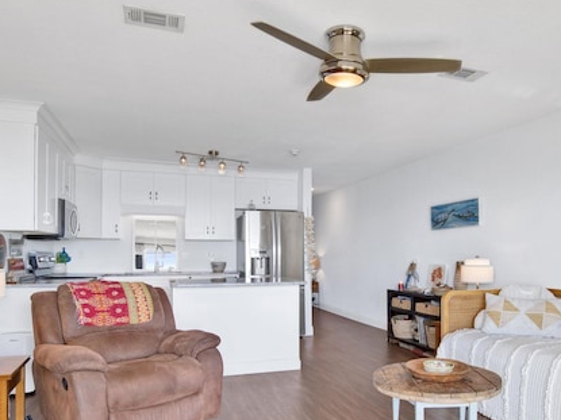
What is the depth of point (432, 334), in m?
5.344
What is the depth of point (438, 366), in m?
2.664
